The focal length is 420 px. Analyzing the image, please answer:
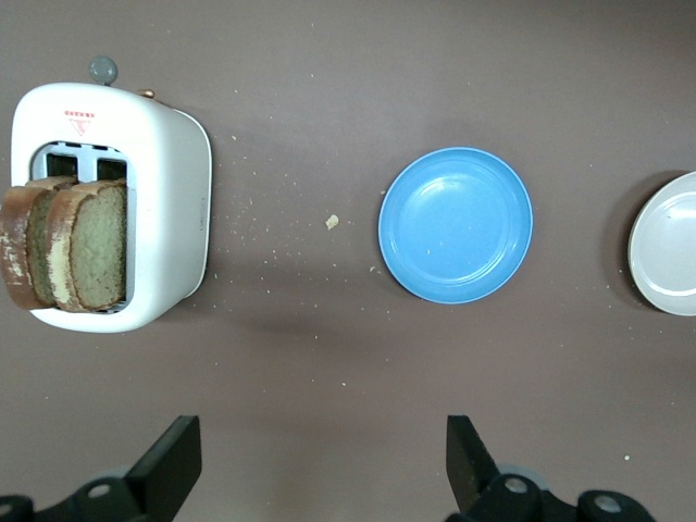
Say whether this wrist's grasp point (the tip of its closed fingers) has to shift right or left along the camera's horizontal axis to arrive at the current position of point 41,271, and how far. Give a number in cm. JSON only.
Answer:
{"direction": "left", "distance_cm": 23.2}

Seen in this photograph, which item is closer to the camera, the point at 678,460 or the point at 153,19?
the point at 153,19

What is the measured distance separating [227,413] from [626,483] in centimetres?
61.8

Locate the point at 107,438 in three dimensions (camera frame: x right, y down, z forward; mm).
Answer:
(-340, 241, 581)

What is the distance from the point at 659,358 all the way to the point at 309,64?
2.080 ft

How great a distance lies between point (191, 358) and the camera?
0.57 meters

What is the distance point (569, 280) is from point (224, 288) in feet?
1.53

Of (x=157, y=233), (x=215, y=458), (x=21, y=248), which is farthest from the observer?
(x=215, y=458)

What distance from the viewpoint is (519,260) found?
54.9cm

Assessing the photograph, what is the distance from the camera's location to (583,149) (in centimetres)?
54.4

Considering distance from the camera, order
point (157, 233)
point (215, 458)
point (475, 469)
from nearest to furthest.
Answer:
point (475, 469), point (157, 233), point (215, 458)

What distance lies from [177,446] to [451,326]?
1.609 ft

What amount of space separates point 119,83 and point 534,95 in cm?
50.7

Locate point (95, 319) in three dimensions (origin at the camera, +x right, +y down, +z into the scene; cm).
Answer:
(-23.5, 4.9, 38.4)

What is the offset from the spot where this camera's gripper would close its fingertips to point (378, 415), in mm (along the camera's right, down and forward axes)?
(49, 152, 436)

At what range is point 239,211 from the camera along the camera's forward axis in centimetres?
53.2

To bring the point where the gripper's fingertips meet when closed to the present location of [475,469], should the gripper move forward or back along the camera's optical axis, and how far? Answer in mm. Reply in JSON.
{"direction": "back", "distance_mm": 50}

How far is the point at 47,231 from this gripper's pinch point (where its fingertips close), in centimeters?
26.9

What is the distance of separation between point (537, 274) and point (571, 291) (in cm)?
5.6

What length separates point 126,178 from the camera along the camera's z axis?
39.4cm

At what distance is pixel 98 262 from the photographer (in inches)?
13.78

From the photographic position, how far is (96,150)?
1.184ft

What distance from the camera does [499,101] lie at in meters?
0.53

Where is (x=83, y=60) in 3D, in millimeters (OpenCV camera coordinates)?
(-313, -240, 487)

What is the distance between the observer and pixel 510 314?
1.911 feet

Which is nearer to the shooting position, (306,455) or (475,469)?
(475,469)
